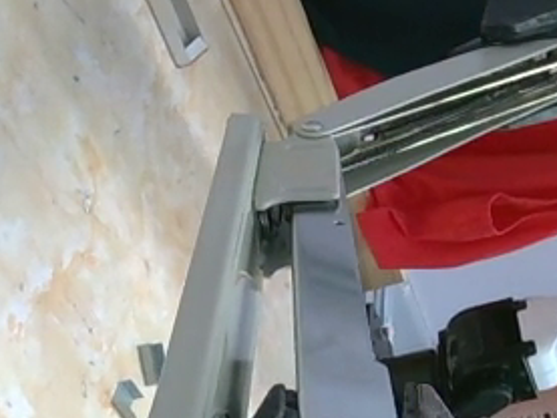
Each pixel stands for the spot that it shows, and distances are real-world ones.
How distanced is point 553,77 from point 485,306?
37.8 centimetres

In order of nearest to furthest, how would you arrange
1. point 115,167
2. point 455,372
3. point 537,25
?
point 537,25 → point 115,167 → point 455,372

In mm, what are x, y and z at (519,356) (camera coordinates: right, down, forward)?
(191, 116, 598)

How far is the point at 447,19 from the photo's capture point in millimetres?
605

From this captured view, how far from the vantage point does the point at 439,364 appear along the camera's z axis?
65.9cm

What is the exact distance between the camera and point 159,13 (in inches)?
19.48

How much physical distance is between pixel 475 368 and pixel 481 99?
38.0 centimetres

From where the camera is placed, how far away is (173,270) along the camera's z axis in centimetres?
42.2

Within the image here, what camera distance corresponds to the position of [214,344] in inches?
5.98

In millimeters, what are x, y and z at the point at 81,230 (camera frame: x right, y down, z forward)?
(-85, 10, 353)

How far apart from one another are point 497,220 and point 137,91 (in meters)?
0.327

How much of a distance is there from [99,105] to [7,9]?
65 millimetres

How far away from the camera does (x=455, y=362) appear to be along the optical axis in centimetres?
63.1

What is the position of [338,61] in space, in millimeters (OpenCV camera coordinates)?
(50, -118, 655)

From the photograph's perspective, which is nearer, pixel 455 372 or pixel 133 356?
pixel 133 356

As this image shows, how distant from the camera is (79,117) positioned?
0.379 meters

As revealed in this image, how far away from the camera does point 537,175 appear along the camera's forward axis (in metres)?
0.644

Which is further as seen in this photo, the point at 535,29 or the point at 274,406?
the point at 535,29

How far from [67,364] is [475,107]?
18.5 cm

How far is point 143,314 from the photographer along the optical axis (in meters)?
0.380

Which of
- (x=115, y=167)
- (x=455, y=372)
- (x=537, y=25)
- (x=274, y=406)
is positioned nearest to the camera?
(x=274, y=406)

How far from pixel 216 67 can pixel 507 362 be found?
314 millimetres
